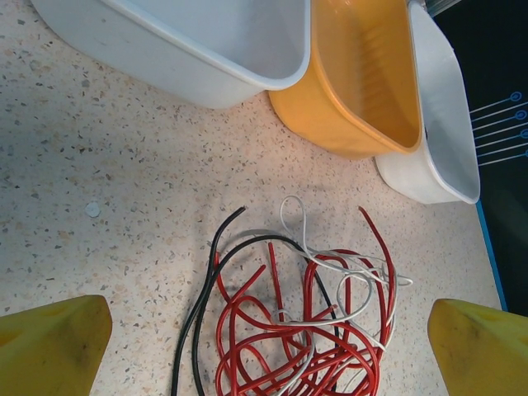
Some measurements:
Input: Suppose I mirror this picture across its horizontal axis. Would the orange bowl seen at column 363, row 82 then appear on the right or left?
Output: right
Input: If someone looks at this photo as it is, which side, left or right, should they search for the orange bowl seen at column 363, row 82?
Output: right
